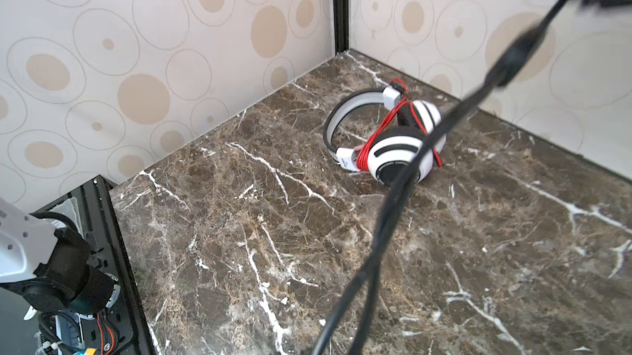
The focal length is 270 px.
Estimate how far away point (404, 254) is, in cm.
39.7
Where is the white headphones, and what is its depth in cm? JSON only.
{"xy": [392, 146], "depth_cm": 39.4}
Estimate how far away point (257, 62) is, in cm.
68.7
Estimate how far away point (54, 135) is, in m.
0.531
